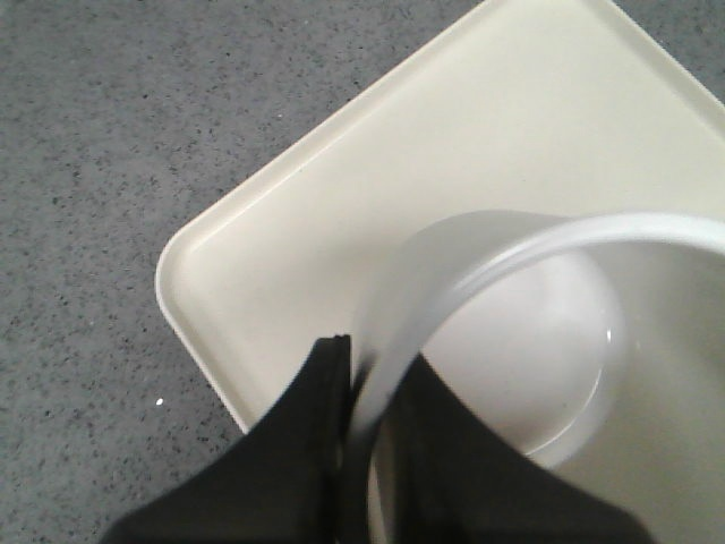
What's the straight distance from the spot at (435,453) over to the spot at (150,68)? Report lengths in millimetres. Around 336 millimetres
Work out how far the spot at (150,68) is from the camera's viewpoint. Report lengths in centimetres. Around 34.6 centimetres
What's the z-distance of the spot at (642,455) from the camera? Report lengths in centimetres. Around 16.3 centimetres
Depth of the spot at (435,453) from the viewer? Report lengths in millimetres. Around 75 millimetres
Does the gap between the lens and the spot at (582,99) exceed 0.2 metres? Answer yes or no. Yes
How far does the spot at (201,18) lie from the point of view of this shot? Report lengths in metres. Around 0.353 metres
